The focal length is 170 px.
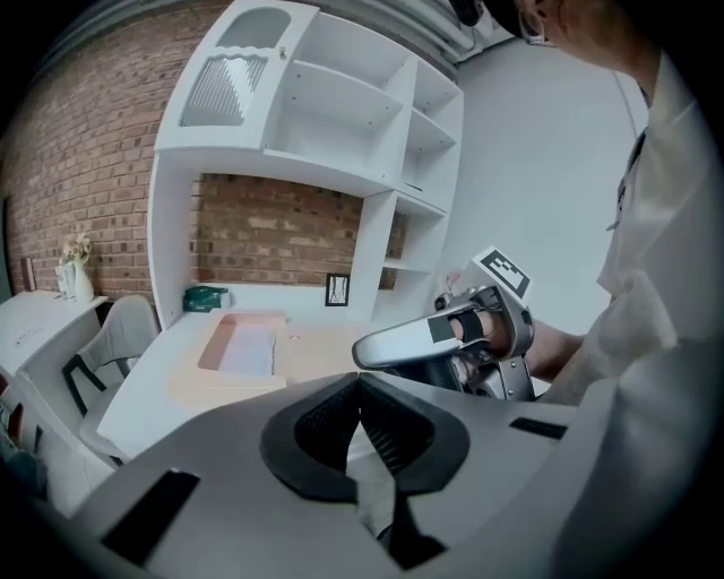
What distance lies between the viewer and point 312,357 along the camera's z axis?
1.439 ft

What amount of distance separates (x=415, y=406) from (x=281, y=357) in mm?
437

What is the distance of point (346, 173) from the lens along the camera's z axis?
0.44 meters

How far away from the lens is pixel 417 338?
118 millimetres

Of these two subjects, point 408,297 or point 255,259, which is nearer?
point 255,259

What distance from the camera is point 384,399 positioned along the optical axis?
0.08 metres

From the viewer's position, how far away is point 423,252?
753 millimetres

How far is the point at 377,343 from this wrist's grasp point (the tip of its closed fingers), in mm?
20

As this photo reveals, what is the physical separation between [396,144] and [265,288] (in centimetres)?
74.4

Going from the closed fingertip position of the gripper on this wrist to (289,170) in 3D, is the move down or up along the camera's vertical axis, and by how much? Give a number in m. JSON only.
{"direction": "up", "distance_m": 0.429}

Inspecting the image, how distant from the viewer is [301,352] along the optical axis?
17.71 inches

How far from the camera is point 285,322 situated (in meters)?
0.58

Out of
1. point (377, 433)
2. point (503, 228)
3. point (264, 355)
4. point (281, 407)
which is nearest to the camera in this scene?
point (281, 407)

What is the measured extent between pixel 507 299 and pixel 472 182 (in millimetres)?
1027

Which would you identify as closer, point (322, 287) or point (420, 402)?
point (420, 402)

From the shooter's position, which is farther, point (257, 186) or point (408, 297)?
point (408, 297)

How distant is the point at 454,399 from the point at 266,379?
1.041 ft

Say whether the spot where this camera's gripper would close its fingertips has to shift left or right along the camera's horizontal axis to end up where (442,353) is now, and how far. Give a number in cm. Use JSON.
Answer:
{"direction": "right", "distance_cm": 5.2}

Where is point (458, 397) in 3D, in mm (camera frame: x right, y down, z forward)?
(47, 51, 66)

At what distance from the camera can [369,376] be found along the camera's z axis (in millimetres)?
100

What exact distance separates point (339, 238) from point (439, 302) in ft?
2.29

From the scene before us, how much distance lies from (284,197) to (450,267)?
2.766ft

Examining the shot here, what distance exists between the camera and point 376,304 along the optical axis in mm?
862

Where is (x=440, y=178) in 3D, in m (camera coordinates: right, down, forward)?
(0.361, -0.501, 0.638)

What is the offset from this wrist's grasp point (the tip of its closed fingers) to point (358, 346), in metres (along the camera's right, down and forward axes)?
(-0.009, -0.010, 0.018)

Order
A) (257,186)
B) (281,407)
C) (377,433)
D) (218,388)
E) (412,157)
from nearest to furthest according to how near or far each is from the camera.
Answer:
(281,407) < (377,433) < (218,388) < (257,186) < (412,157)

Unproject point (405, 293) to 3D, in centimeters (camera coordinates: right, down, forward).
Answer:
(23.6, 1.7, 85.5)
